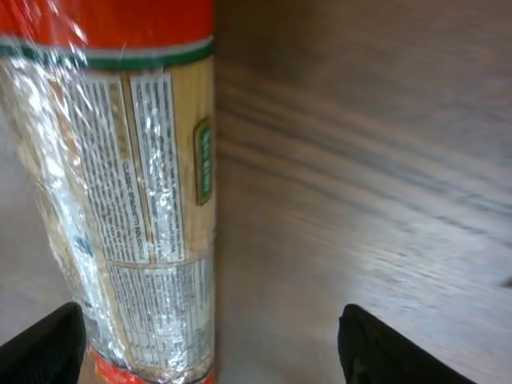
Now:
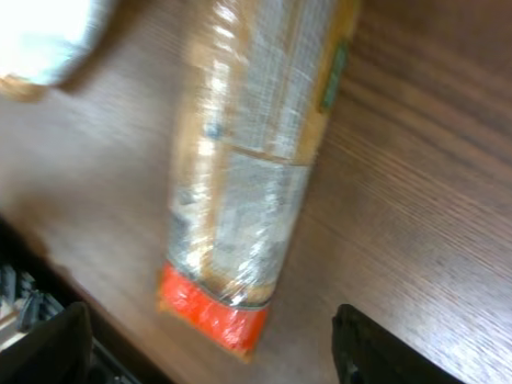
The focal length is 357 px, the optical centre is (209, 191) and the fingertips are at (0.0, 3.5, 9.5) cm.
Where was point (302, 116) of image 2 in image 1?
[180, 219]
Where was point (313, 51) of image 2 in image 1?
[164, 150]
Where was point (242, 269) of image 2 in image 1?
[171, 361]
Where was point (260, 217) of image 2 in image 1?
[169, 318]
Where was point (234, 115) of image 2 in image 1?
[99, 233]
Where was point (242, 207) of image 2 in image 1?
[146, 314]
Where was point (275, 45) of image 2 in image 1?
[115, 155]
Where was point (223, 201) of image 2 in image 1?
[122, 310]
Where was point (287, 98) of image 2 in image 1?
[155, 207]
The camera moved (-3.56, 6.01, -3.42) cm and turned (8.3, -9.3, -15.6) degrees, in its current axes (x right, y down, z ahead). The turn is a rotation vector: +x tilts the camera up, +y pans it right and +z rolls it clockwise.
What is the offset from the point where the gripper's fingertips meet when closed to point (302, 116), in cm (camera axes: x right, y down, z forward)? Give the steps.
In image 1: (180, 219)
Lens distortion: small
Corrected for the turn = (180, 219) rotated by (-8.3, 9.3, 15.6) degrees = (224, 270)
Shift in y = 270 − 116 = 154 px
Pixels from centre = 270 − 191 = 79 px
Depth = (focal length × move down − pixels from centre × move ahead) / shift = (357 × 6.01 − 79 × (-3.42)) / 154 = (2145.57 − (-270.18)) / 154 = 2415.75 / 154 = 15.7 cm
Right of the camera = (x − centre x) × depth / focal length = (302 − 209) × 15.7 / 357 = 4.1 cm
Down from the camera = (y − centre y) × depth / focal length = (116 − 191) × 15.7 / 357 = -3.3 cm
Offset = (right, down, depth) − fingertips = (4.1, -3.3, 15.7) − (0.0, 3.5, 9.5) = (4.1, -6.8, 6.2) cm
Between the fingers? no
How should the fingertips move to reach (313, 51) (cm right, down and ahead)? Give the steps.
In image 1: (164, 150)
Lens distortion: small
Corrected for the turn = (164, 150) rotated by (-8.3, 9.3, 15.6) degrees = (227, 199)
Shift in y = 199 − 51 = 148 px
Pixels from centre = 199 − 191 = 8 px
Depth = (focal length × move down − pixels from centre × move ahead) / shift = (357 × 6.01 − 8 × (-3.42)) / 148 = (2145.57 − (-27.36)) / 148 = 2172.93 / 148 = 14.7 cm
Right of the camera = (x − centre x) × depth / focal length = (313 − 209) × 14.7 / 357 = 4.3 cm
Down from the camera = (y − centre y) × depth / focal length = (51 − 191) × 14.7 / 357 = -5.8 cm
Offset = (right, down, depth) − fingertips = (4.3, -5.8, 14.7) − (0.0, 3.5, 9.5) = (4.3, -9.3, 5.2) cm
Between the fingers? no
